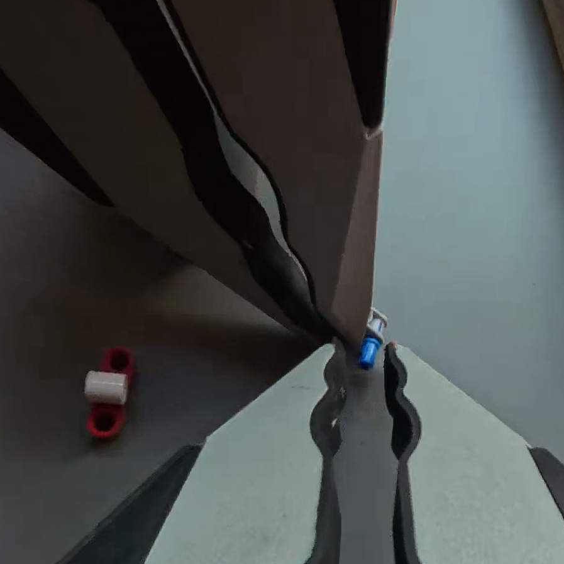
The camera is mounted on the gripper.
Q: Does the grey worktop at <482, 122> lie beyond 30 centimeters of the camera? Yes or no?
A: no
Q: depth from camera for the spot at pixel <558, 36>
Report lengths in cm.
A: The camera is 20.8 centimeters from the spot at pixel <558, 36>.
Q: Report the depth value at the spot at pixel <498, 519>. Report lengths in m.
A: Around 0.069 meters.
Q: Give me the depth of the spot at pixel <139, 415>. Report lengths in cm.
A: Estimated at 13.9 centimeters.
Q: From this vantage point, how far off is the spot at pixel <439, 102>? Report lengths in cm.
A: I'd say 19.2 centimeters.
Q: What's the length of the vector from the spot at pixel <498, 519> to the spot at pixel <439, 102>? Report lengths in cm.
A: 15.9 centimeters or so.
